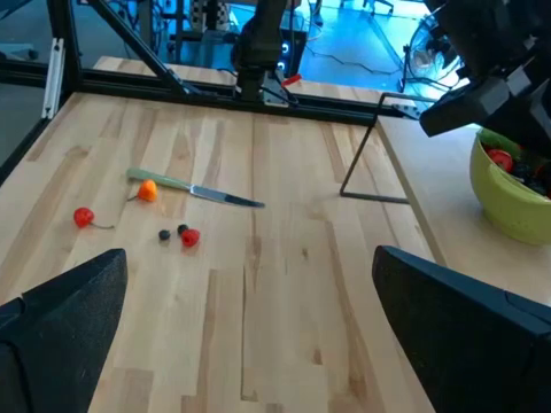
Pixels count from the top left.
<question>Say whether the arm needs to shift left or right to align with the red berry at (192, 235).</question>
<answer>Left.</answer>
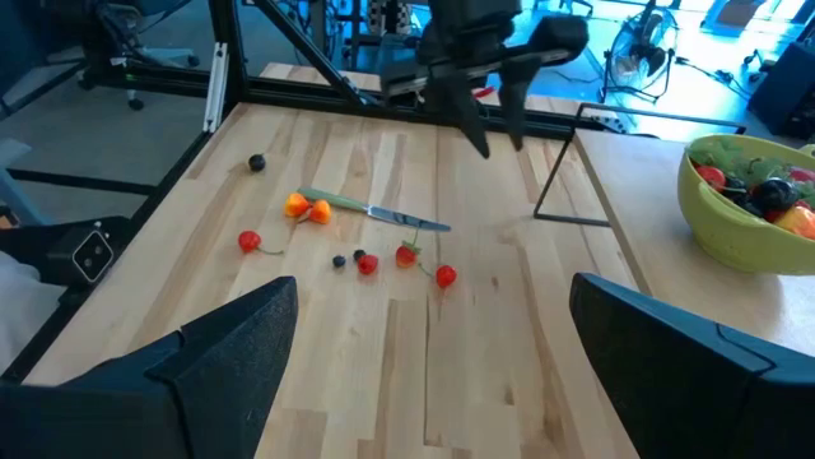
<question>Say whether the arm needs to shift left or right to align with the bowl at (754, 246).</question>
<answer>Right.</answer>
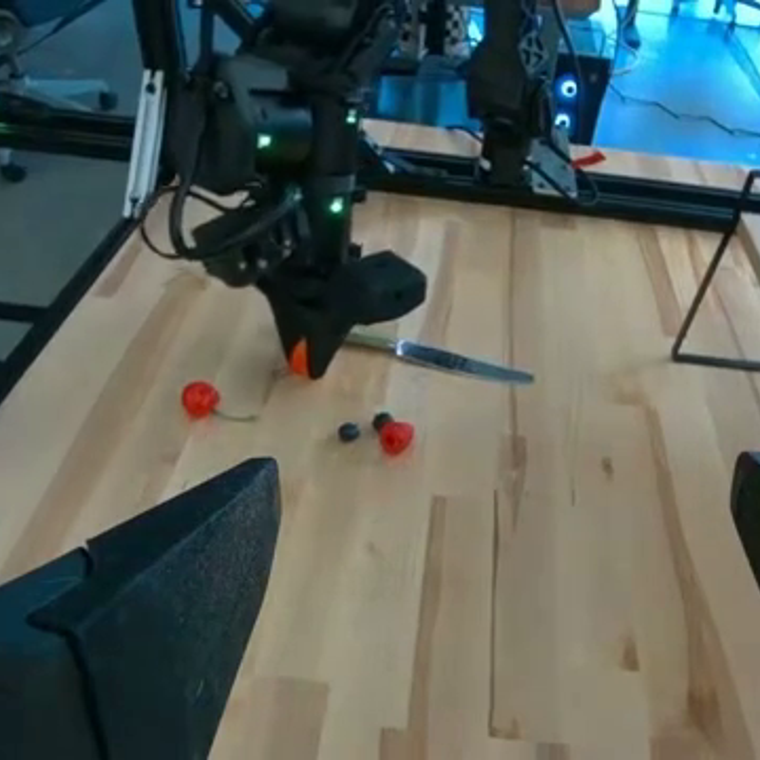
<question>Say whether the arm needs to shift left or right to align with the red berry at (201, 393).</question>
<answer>Left.</answer>
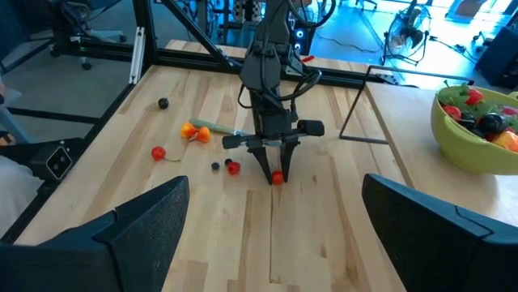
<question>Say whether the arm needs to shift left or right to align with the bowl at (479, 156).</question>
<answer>Right.</answer>
